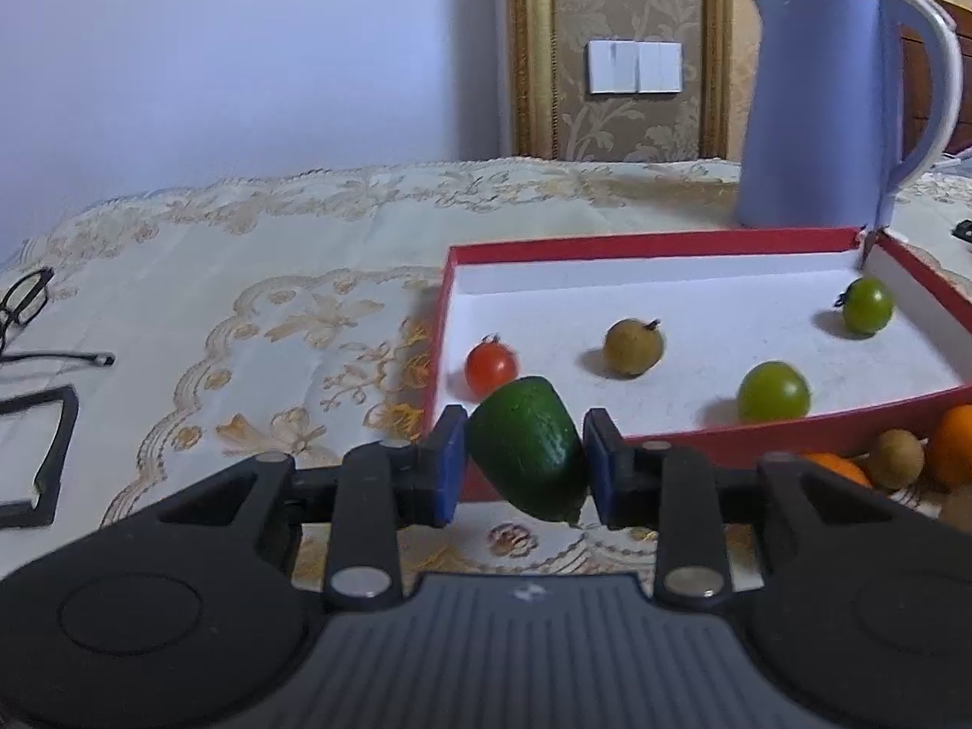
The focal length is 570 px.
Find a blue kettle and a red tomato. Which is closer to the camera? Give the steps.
Blue kettle: at (822, 143), depth ~ 40.5 cm
Red tomato: at (491, 364), depth ~ 26.9 cm
Depths: 26.9 < 40.5
Answer: red tomato
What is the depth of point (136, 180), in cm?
83.3
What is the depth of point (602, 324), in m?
0.334
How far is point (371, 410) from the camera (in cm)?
26.8
